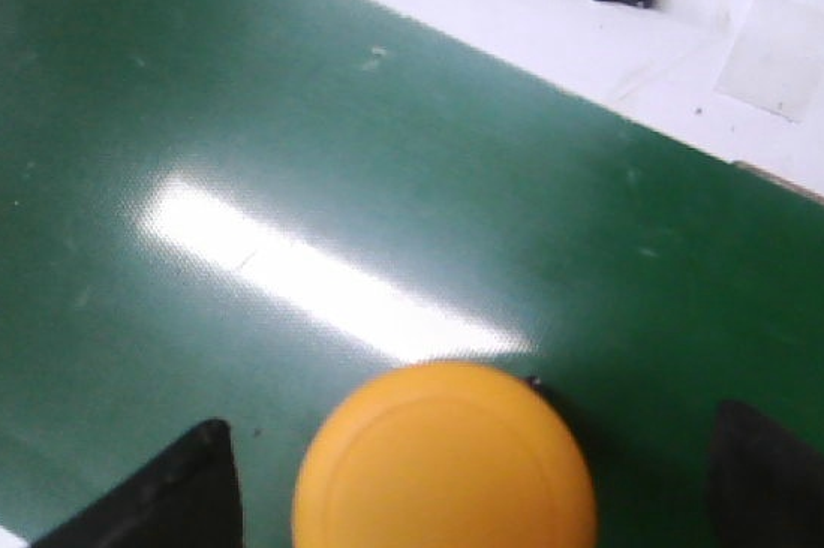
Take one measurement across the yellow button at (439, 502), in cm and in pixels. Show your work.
True span ≈ 4.8 cm
Edge pixels: (294, 502), (595, 502)
Span in pixels = 595 - 294 = 301 px
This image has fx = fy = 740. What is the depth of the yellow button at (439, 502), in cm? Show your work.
Distance = focal length × true span / span in pixels = 740 × 4.8 / 301 = 11.8 cm
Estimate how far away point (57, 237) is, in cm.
17.7
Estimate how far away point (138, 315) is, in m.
0.17
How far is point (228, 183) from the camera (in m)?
0.18
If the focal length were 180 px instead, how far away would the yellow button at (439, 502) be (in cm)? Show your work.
Distance = focal length × true span / span in pixels = 180 × 4.8 / 301 = 2.9 cm
